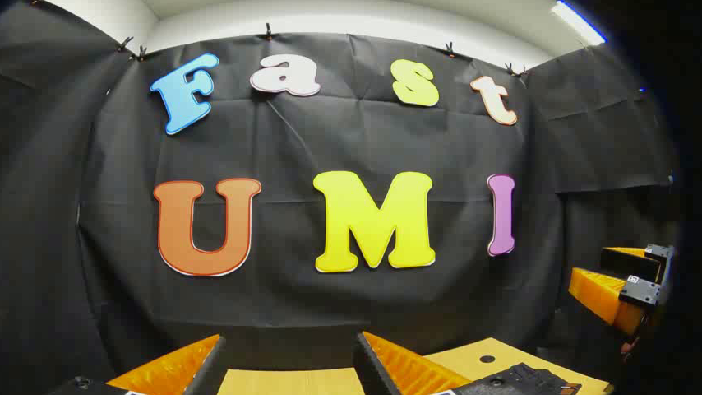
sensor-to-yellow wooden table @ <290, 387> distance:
0.481 m.
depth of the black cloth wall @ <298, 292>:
0.626 m.
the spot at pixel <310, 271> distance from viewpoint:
0.645 m.
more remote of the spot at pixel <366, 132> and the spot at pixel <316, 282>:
The spot at pixel <366, 132>.
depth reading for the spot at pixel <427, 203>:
0.745 m.
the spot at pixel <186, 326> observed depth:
0.532 m.
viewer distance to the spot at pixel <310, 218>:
0.676 m.
